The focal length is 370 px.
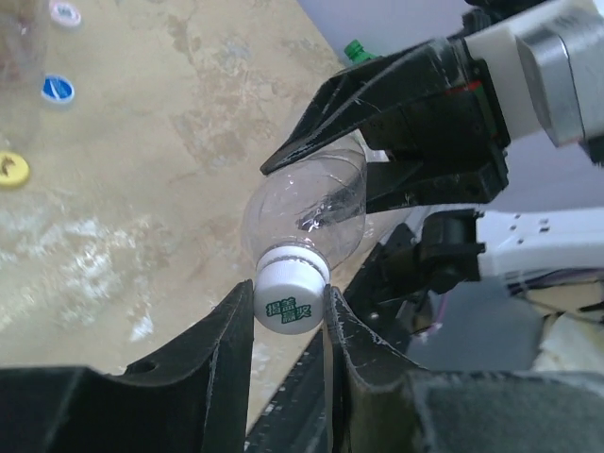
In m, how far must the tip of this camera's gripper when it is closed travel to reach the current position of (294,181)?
0.06

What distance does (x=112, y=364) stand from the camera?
0.30 meters

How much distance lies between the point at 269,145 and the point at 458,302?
0.41 m

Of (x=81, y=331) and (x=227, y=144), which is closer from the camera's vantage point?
(x=81, y=331)

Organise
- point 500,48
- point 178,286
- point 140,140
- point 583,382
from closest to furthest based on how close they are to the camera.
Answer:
point 583,382
point 500,48
point 178,286
point 140,140

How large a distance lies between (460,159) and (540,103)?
62 mm

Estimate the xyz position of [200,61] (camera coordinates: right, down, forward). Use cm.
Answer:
(-13.8, -21.5, 46.9)

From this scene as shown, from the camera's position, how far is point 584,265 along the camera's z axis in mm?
378

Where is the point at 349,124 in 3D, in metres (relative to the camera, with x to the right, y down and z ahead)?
(0.023, -0.058, 0.204)

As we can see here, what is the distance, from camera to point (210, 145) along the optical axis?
1.427ft

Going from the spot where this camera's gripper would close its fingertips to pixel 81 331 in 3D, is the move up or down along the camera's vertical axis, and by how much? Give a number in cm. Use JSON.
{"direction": "down", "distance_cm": 5.9}

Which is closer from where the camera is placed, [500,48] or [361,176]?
[500,48]

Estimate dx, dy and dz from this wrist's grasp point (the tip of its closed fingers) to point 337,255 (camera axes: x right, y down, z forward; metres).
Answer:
(0.022, -0.012, 0.027)

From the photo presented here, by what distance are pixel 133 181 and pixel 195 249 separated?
0.09 m

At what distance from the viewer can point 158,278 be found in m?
0.35

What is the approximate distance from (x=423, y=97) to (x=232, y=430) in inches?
6.52

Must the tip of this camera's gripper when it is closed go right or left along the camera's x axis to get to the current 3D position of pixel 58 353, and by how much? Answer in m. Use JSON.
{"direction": "left", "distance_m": 0.186}

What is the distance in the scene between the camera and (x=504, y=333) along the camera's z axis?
2.204 feet

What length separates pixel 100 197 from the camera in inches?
13.36

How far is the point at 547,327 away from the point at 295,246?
31.44 inches

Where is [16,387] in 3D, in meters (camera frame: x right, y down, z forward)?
(-0.026, 0.014, 0.032)

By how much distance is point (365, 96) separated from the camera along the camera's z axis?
0.636 ft

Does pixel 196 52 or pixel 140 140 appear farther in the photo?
pixel 196 52

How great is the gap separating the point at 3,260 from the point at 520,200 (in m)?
0.74

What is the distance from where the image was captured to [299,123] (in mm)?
242

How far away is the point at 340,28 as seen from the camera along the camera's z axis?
667mm

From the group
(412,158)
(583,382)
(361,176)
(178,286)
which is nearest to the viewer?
(583,382)
